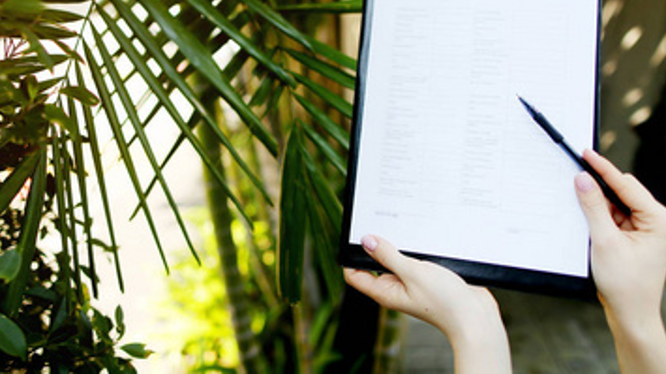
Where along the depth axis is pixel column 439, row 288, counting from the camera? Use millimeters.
It's roughly 581 millimeters from the lens.
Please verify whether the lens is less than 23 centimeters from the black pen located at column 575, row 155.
No.
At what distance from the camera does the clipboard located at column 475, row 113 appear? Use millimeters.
Estimated at 596 millimeters.
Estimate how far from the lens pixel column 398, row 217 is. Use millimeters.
I'd say 603 millimeters.
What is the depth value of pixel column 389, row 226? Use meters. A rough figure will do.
Around 0.60 meters.
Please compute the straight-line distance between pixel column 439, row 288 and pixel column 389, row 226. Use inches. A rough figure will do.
I get 3 inches.
